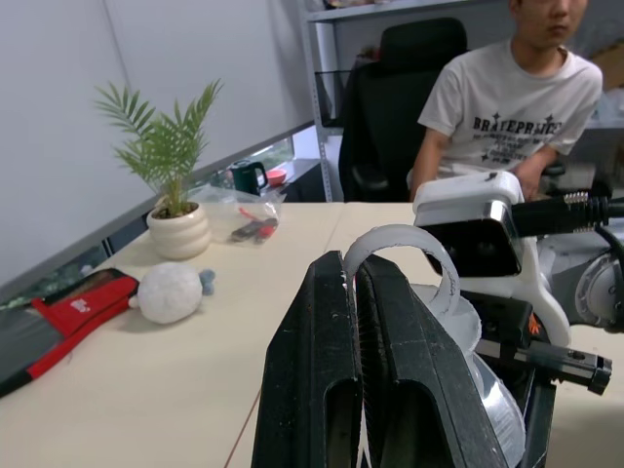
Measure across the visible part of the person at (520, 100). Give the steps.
Real size ≈ 45.9 cm
Opposite edges: (428, 100), (599, 100)
Apparent size = 599 - 428 = 171 px
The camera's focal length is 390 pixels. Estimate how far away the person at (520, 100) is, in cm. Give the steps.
Distance from the camera = focal length × real size / apparent size = 390 × 45.9 / 171 = 104.7 cm
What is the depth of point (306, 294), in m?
0.078
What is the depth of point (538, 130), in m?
1.082
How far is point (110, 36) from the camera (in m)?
0.872
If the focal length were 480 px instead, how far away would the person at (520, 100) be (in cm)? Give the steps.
Distance from the camera = focal length × real size / apparent size = 480 × 45.9 / 171 = 128.8 cm
